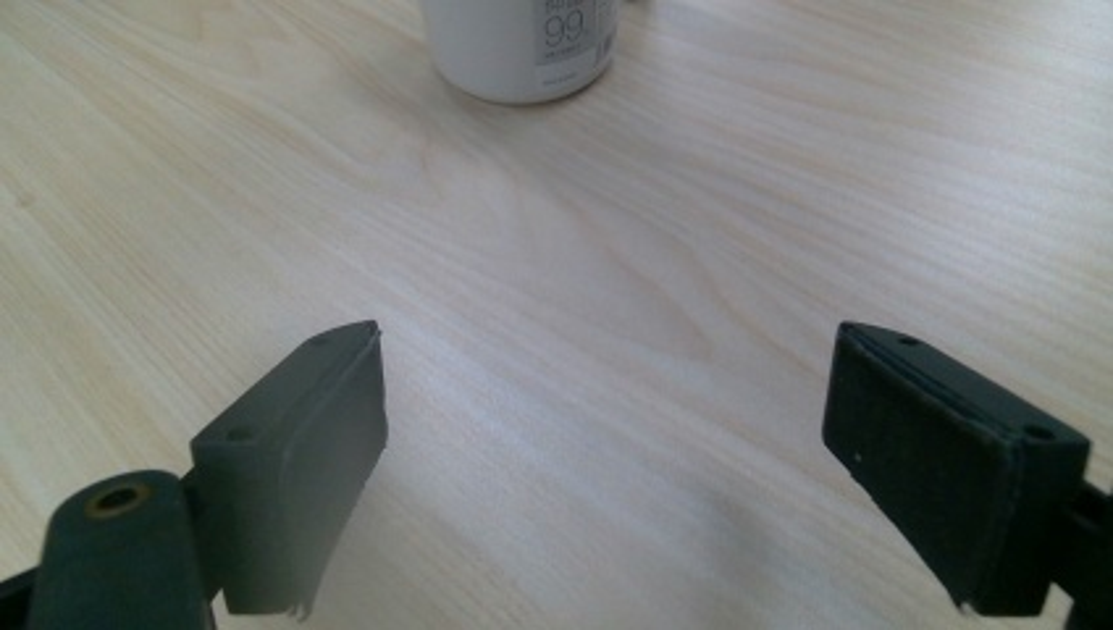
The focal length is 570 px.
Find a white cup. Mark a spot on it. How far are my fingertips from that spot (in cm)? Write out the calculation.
Where the fingertips would meet: at (600, 347), depth ≈ 11.2 cm
White cup: at (521, 48), depth ≈ 18.1 cm
Forward = object depth − fingertip depth = 18.1 − 11.2 = 6.9 cm
Right of the fingertips ≈ -2.0 cm
Down from the fingertips ≈ -9.1 cm
Straight-line distance = √(forward² + right² + down²) = √(6.9² + (-2.0)² + (-9.1)²) = 11.6 cm
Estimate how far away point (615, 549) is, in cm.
12.7
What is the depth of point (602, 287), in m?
0.163
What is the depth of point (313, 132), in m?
0.202
